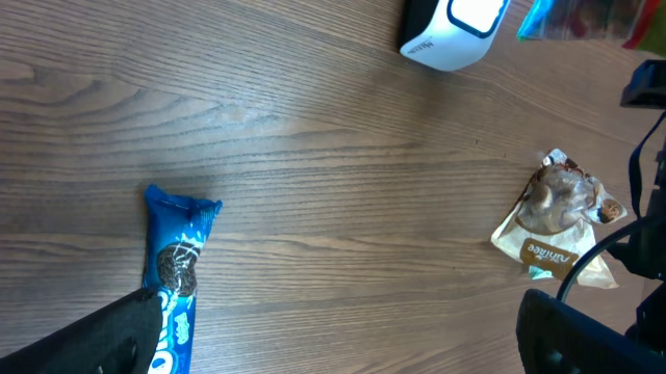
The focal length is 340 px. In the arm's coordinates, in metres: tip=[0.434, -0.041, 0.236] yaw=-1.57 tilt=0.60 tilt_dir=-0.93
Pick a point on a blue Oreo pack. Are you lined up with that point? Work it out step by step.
Blue Oreo pack: at (183, 214)
Spot straight below the gripper: (206, 200)
Gap right in the picture: about -0.020 m
Gap up in the picture: about -0.009 m
Picture right, in the arm's axes = (cos(yaw), sin(yaw)) = (cos(-1.57), sin(-1.57)) = (0.001, -1.000)
Picture up, in the arm's axes = (-sin(yaw), cos(yaw)) = (1.000, 0.001)
Move = gap right * picture right + gap up * picture up = -0.020 * (0.001, -1.000) + (-0.009) * (1.000, 0.001) = (-0.009, 0.020) m
New position = tip + move = (0.434, -0.041) + (-0.009, 0.020) = (0.425, -0.021) m
Length of the move = sqrt((-0.009)^2 + 0.020^2) = 0.022 m
Lined up (within 0.02 m)? 0.022 >= 0.02, so no
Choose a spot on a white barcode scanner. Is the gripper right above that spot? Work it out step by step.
White barcode scanner: at (450, 26)
Spot straight below the gripper: (206, 200)
Gap right in the picture: about 0.229 m
Gap up in the picture: about 0.170 m
Picture right, in the arm's axes = (cos(yaw), sin(yaw)) = (cos(-1.57), sin(-1.57)) = (0.001, -1.000)
Picture up, in the arm's axes = (-sin(yaw), cos(yaw)) = (1.000, 0.001)
Move = gap right * picture right + gap up * picture up = 0.229 * (0.001, -1.000) + 0.170 * (1.000, 0.001) = (0.170, -0.229) m
New position = tip + move = (0.434, -0.041) + (0.170, -0.229) = (0.604, -0.270) m
Length of the move = sqrt(0.170^2 + (-0.229)^2) = 0.285 m
Lined up (within 0.02 m)? 0.285 >= 0.02, so no
